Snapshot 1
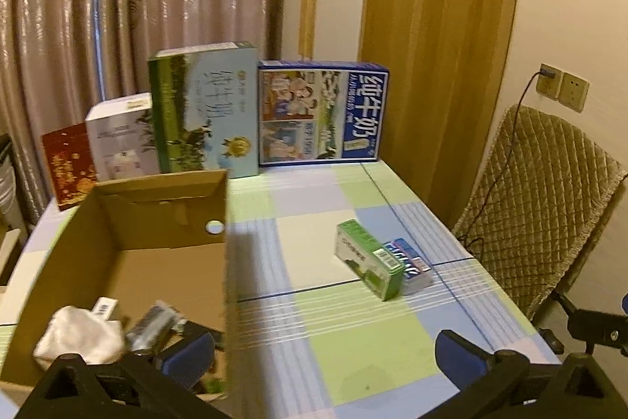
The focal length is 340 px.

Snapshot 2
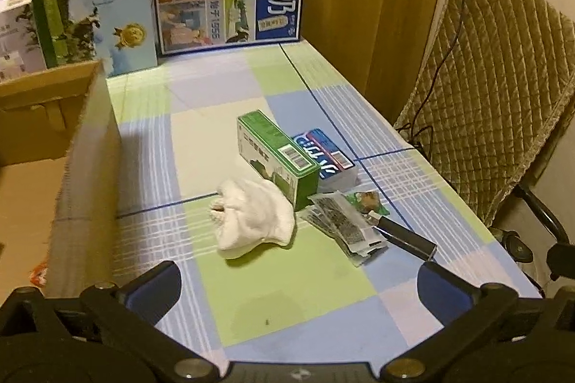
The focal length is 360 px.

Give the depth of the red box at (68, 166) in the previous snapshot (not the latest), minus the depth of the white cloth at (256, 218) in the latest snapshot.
18.9 centimetres
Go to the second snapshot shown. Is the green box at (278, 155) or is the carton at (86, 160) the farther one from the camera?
the green box
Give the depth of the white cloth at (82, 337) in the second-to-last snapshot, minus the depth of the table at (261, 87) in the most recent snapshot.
-30.0 centimetres
